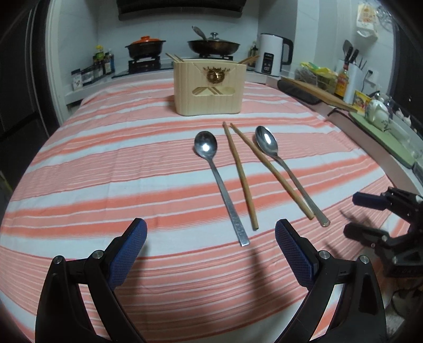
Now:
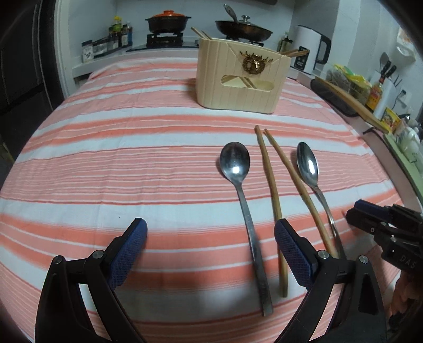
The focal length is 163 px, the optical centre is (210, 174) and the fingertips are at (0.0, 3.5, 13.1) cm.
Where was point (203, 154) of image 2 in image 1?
[184, 144]
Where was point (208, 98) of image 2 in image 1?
[184, 108]
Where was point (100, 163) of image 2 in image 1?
[106, 159]
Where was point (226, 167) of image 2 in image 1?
[199, 148]
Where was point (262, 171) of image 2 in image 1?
[229, 150]
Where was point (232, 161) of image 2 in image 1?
[203, 143]
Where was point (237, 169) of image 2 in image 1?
[207, 148]
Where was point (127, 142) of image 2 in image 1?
[126, 144]
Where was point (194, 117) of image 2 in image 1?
[176, 123]
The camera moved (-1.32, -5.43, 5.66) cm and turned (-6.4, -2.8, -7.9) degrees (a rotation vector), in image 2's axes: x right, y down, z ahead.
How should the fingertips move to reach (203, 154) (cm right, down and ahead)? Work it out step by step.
Same point in image 1: (184, 144)
Lens distortion: small
Corrected for the turn = (184, 144) rotated by (6.4, 2.8, 7.9) degrees = (197, 122)
Shift in y = 122 - 154 = -32 px
Pixels from centre = 122 - 174 = -52 px
Depth = (focal length · move down - pixels from centre · move ahead) / shift = (163 · (-5.43) - (-52) · 5.66) / (-32) = (-885.09 - (-294.32)) / (-32) = -590.77 / (-32) = 18.5 cm
Right of the camera = (x - centre x) · depth / focal length = (203 - 210) · 18.5 / 163 = -0.8 cm
Down from the camera = (y - centre y) · depth / focal length = (154 - 174) · 18.5 / 163 = -2.3 cm
Offset = (right, down, depth) - fingertips = (-0.8, -2.3, 18.5) - (0.0, 3.5, 13.1) = (-0.8, -5.8, 5.4) cm
If I closed now, would that point be between the fingertips? no
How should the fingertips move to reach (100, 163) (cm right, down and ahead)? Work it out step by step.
Same point in image 1: (106, 159)
Lens distortion: too large to triangulate
Depth ≈ 15.8 cm
Right of the camera ≈ -12.7 cm
Down from the camera ≈ -1.2 cm
Offset = (right, down, depth) - fingertips = (-12.7, -1.2, 15.8) - (0.0, 3.5, 13.1) = (-12.7, -4.7, 2.7) cm
If I closed now, would that point be between the fingertips? no
